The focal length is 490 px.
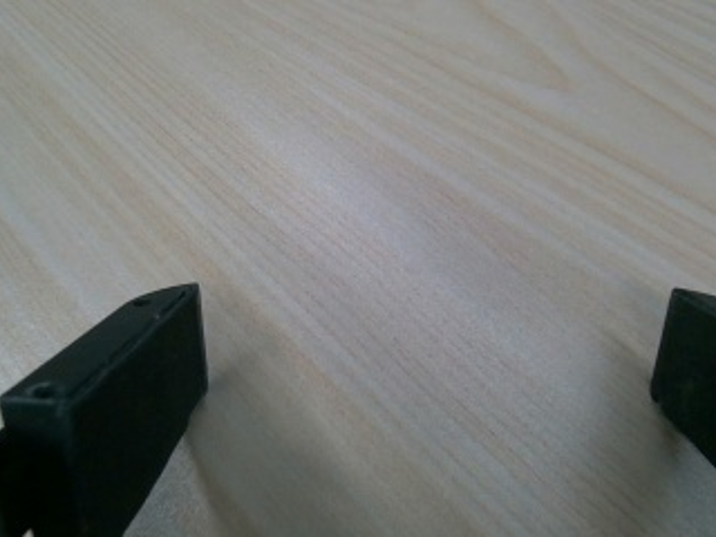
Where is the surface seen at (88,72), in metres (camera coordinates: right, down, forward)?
(-0.078, -0.057, 0.144)

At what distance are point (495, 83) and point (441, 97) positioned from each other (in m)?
0.017

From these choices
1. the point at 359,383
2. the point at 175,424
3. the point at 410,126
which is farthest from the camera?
the point at 410,126

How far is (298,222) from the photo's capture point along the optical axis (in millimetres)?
117

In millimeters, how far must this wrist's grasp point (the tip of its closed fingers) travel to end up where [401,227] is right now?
17

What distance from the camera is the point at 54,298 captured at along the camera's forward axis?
111mm

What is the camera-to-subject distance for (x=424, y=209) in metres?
0.118

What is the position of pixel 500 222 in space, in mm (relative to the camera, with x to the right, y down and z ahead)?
(34, -11, 116)

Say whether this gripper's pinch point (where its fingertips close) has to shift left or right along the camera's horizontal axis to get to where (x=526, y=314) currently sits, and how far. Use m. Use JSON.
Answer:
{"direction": "right", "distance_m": 0.023}

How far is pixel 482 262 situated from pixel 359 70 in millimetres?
69

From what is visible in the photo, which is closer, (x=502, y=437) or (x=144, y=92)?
(x=502, y=437)

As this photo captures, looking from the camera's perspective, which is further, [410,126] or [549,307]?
[410,126]

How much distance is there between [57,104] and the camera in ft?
0.454

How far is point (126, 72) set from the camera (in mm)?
143

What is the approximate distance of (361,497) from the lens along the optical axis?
0.293 feet

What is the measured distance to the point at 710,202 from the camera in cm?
11.6

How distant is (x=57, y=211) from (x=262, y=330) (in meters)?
0.062

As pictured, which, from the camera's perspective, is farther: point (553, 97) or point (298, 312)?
point (553, 97)

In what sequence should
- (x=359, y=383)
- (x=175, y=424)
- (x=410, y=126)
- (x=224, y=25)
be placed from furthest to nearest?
(x=224, y=25) > (x=410, y=126) > (x=359, y=383) > (x=175, y=424)

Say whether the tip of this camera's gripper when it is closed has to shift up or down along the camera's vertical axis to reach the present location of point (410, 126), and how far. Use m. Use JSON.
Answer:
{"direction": "up", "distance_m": 0.045}

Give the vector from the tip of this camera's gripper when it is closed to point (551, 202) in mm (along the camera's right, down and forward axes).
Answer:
(34, -23, 6)

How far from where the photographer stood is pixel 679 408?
0.078 metres

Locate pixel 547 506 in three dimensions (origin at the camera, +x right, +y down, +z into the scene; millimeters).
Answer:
(35, 44, 87)

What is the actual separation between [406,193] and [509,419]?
0.058 meters

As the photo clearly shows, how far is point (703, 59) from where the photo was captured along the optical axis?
0.456ft

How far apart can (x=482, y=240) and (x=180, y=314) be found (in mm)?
70

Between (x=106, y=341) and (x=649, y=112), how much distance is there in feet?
0.463
